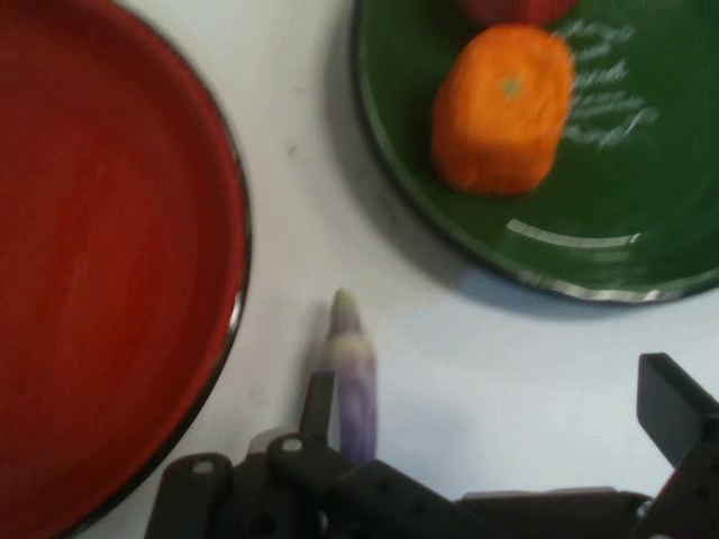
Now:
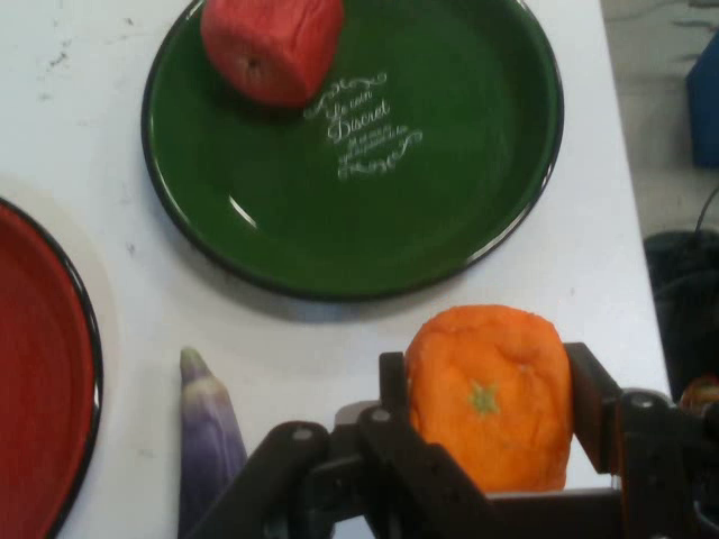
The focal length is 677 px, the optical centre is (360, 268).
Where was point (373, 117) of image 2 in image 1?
[605, 77]
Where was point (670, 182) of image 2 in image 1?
out of view
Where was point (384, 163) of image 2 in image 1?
[604, 137]
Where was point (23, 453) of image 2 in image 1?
[118, 354]
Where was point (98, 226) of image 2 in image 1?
[256, 112]
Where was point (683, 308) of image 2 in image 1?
out of view
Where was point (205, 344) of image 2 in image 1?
[351, 287]
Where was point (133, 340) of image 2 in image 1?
[269, 259]
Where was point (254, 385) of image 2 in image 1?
[397, 352]
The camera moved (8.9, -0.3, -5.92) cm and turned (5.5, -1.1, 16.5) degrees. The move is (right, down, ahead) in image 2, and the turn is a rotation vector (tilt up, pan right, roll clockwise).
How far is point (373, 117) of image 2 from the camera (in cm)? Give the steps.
Same point in image 1: (605, 77)
Lens distortion: small
With the camera's turn undone = (605, 77) rotated by (-5.5, 1.1, -16.5) degrees = (559, 82)
Disparity in x = 559 - 373 = 186 px
Pixels from centre = 559 - 360 = 199 px
Depth = (focal length × move right - pixels from centre × move ahead) / disparity = (677 × 8.9 - 199 × (-5.92)) / 186 = (6025.3 - (-1178.08)) / 186 = 7203.38 / 186 = 38.7 cm
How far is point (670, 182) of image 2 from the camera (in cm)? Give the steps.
Same point in image 1: out of view, so can't triangulate
Depth ≈ 95.3 cm
